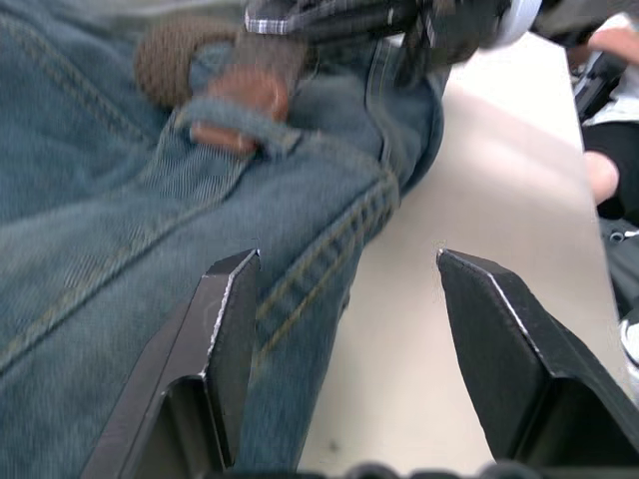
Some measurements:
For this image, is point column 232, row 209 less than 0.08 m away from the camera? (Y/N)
N
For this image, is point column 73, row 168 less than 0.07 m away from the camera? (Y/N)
N
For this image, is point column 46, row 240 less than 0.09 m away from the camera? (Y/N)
N
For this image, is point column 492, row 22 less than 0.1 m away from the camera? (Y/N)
N
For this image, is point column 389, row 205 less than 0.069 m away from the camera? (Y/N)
N
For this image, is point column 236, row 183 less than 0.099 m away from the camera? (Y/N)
N
